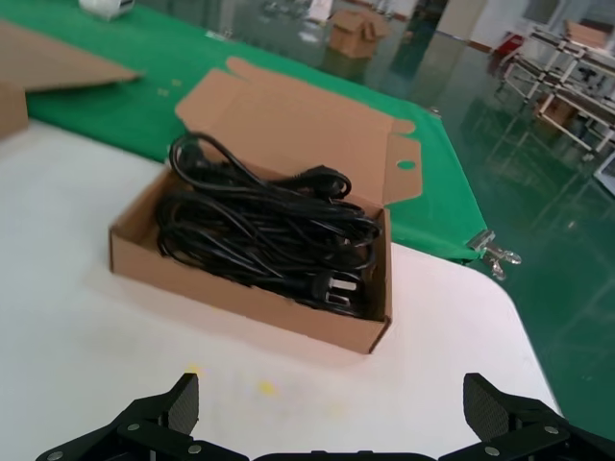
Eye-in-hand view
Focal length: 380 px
Question: Report the depth value at the spot at pixel 160,295.
Answer: 32.5 cm

Question: Under 100 cm from the camera, the spot at pixel 482,239? Write 1 for yes and 0 for no.
Answer: 1

Question: Please report the distance between the lens and the spot at pixel 490,92.
Answer: 454.3 cm

Question: Which is closer: the spot at pixel 42,374, the spot at pixel 221,210?
Answer: the spot at pixel 42,374

Question: How far away from the viewer does the spot at pixel 455,29 sit?
Answer: 589.9 cm

Question: How far from the camera would you say the spot at pixel 242,424 is?
Answer: 26.5 cm

Question: Measure the straight-line distance from the spot at pixel 160,295 to the spot at pixel 482,239.
Answer: 42.2 cm

